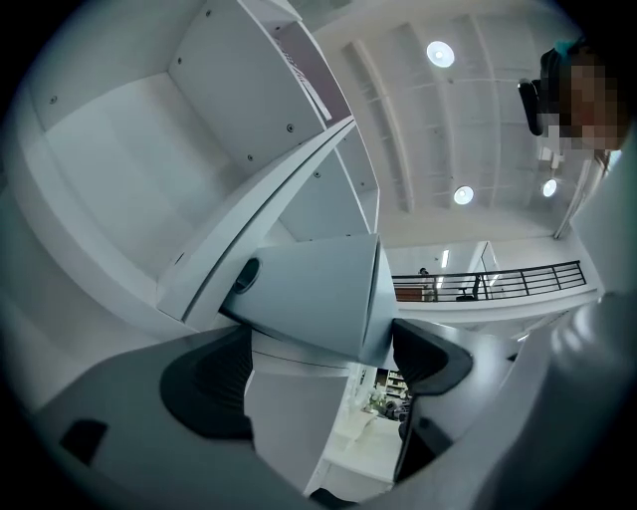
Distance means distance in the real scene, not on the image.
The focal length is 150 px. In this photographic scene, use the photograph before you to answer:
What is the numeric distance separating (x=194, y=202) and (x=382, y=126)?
5260 mm

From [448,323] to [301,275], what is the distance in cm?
418.8

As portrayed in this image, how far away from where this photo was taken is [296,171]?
0.158 metres

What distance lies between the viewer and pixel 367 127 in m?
3.621

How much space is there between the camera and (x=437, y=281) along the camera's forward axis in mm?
3761

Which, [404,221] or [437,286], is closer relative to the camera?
[437,286]

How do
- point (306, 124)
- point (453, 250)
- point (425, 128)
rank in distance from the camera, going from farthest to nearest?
point (453, 250) > point (425, 128) > point (306, 124)

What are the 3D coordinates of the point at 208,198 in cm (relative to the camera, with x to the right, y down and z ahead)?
(-24.4, -11.9, 27.8)

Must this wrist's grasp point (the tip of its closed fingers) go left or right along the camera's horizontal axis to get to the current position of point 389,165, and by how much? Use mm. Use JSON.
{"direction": "right", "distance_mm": 2313}

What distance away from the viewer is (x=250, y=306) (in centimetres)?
8.9

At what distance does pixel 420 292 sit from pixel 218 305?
4776 mm

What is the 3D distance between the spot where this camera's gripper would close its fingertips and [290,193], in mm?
126

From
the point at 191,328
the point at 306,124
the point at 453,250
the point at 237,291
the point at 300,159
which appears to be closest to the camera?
the point at 191,328

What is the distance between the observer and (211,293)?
3.21 inches

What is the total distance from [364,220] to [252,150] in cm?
31.4

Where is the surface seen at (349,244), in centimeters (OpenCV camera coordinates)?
(1.7, -0.5, 8.2)

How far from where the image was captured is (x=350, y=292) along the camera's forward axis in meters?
0.062

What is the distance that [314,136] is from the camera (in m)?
0.215

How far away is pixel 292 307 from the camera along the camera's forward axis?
2.84 inches

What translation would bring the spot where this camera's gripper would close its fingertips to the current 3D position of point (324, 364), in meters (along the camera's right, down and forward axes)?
(0.000, 0.099, 0.069)

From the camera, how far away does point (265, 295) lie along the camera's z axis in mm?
95

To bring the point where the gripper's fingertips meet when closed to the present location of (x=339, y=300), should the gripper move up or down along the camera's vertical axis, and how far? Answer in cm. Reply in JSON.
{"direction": "up", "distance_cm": 3.3}

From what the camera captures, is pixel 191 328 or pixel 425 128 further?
pixel 425 128

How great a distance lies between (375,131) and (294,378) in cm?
544.7

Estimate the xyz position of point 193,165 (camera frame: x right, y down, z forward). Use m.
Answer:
(-0.273, -0.189, 0.243)

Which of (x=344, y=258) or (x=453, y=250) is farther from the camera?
(x=453, y=250)

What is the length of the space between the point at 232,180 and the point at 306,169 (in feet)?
0.860
